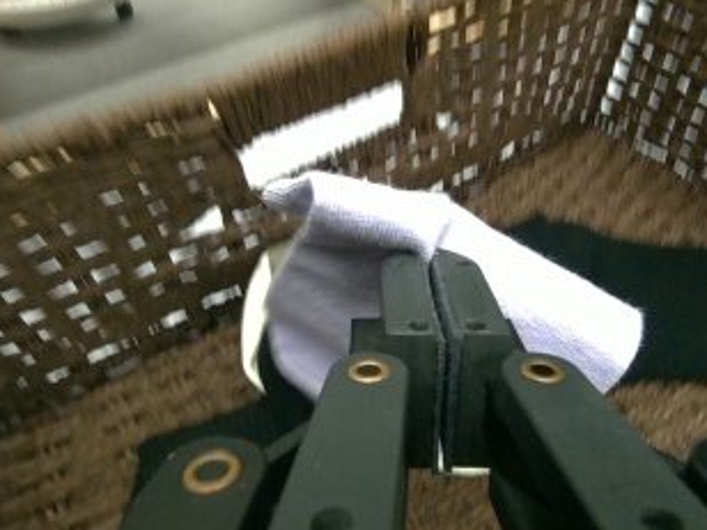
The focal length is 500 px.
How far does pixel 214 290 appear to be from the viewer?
0.726 ft

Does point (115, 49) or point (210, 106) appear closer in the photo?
point (210, 106)

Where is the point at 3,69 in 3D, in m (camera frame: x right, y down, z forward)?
(-1.047, -0.585, 1.520)

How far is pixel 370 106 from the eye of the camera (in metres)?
0.206

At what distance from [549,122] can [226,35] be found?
5.060ft

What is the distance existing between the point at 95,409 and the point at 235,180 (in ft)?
0.374

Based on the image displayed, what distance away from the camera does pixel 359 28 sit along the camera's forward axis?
185 millimetres

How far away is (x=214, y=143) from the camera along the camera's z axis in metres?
0.178

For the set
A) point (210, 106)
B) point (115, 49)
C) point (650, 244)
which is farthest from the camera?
point (115, 49)

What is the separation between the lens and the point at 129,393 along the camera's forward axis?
0.215 meters

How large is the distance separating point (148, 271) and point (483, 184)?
7.13 inches

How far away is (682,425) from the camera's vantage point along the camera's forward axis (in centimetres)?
19.6

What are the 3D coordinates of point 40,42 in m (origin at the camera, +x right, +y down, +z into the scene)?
(-0.990, -0.705, 1.601)

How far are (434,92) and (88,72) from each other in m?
1.594

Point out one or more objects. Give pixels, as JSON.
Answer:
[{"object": "pale lilac cloth", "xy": [340, 267]}]

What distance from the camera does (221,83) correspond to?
0.168 meters

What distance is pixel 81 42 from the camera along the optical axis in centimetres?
159.4

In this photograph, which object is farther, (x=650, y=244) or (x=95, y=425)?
(x=650, y=244)
